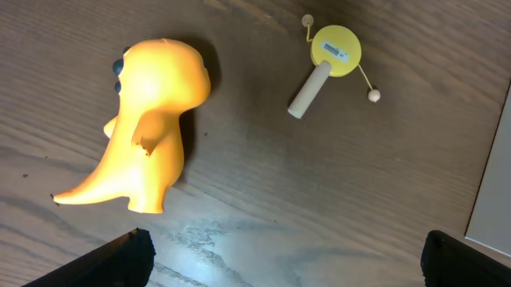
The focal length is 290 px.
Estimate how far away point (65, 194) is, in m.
0.204
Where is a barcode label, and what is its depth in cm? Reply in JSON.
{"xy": [327, 46], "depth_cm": 27.4}
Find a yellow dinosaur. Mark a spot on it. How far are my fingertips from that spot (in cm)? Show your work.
Where the fingertips would meet: at (281, 246), depth ≈ 9.5 cm
Yellow dinosaur: at (163, 75), depth ≈ 21.2 cm
Forward = object depth - fingertip depth = 21.2 - 9.5 = 11.7 cm
Right of the fingertips ≈ -8.9 cm
Down from the fingertips ≈ -8.6 cm
Straight-line distance = √(forward² + right² + down²) = √(11.7² + (-8.9)² + (-8.6)²) = 17.0 cm
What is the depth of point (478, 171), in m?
0.299
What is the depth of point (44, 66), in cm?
25.9
